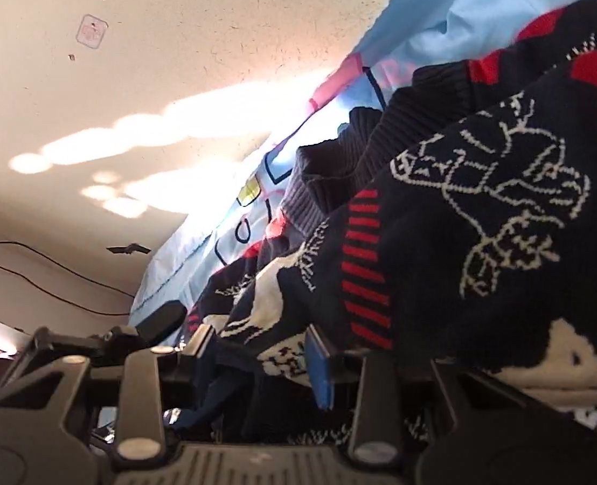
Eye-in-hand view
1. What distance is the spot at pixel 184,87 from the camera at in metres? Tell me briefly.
0.339 metres.
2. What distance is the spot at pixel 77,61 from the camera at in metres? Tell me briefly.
0.309 metres.
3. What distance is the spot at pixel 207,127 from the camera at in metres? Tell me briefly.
0.379 metres.
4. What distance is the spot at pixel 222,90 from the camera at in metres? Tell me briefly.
0.341 metres.
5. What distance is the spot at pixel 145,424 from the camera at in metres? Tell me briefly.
0.061 metres.
